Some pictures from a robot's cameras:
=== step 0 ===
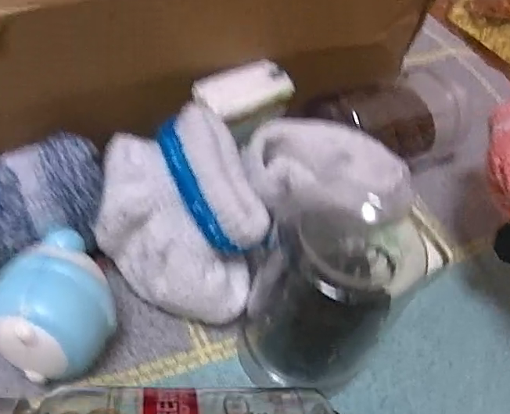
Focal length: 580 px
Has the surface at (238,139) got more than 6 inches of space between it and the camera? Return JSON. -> {"result": true}
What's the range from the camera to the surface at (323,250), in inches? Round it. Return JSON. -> {"result_in": 7}
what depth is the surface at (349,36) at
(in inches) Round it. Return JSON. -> {"result_in": 11}
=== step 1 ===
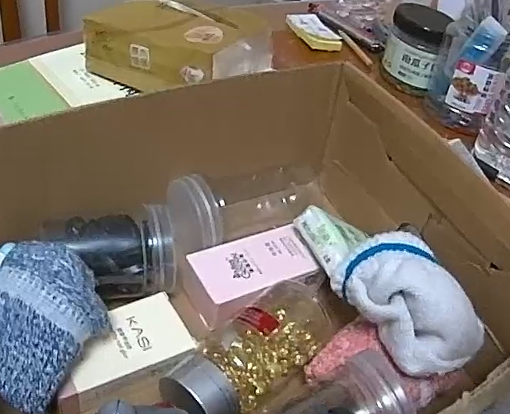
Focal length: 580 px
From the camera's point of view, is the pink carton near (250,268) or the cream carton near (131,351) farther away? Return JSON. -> {"result": "pink carton"}
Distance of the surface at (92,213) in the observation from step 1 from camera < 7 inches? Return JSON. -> {"result": false}
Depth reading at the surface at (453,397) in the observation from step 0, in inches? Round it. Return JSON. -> {"result_in": 9}
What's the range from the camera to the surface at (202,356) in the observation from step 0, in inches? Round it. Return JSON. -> {"result_in": 9}
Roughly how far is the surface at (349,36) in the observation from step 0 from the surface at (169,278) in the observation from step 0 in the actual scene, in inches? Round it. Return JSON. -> {"result_in": 6}
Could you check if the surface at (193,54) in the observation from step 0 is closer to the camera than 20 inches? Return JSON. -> {"result": true}
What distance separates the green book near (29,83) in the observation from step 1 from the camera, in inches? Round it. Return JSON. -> {"result_in": 18}
